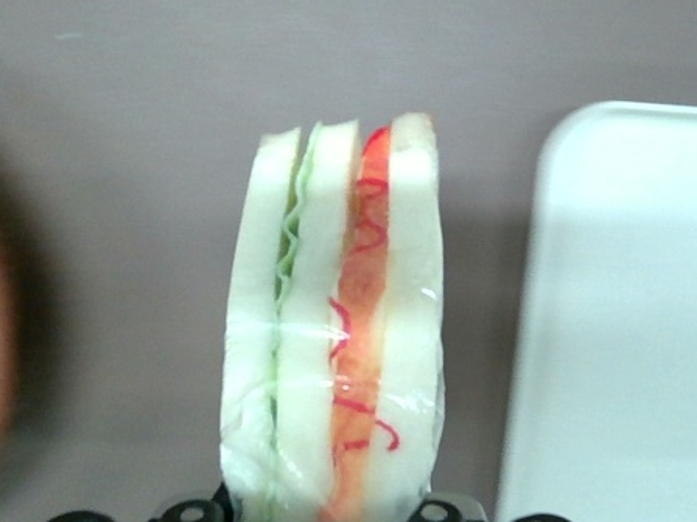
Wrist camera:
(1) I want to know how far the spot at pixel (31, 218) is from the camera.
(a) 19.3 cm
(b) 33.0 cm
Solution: b
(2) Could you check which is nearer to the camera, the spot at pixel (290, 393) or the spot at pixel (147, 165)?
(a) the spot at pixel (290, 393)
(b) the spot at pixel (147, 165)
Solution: a
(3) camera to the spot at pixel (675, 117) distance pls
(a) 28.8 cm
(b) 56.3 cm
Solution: a
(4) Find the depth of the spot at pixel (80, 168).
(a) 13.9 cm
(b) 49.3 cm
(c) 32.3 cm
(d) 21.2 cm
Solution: c
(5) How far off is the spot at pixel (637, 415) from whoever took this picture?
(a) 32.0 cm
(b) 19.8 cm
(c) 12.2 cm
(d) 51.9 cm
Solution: a
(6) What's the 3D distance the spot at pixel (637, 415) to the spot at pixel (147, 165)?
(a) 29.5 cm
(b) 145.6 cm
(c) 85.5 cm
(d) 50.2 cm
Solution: a
